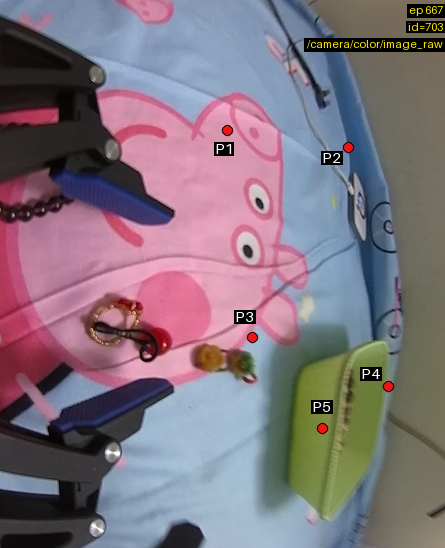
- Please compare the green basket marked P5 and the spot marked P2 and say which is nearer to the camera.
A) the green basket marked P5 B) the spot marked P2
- A) the green basket marked P5
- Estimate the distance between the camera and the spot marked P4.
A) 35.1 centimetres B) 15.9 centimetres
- A) 35.1 centimetres
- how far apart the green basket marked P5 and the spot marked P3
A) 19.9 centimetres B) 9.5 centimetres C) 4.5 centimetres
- B) 9.5 centimetres
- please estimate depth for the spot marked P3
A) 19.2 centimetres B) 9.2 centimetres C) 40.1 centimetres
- A) 19.2 centimetres
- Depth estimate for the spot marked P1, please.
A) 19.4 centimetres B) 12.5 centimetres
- A) 19.4 centimetres
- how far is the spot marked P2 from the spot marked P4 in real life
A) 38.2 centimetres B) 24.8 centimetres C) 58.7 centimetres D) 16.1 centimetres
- A) 38.2 centimetres
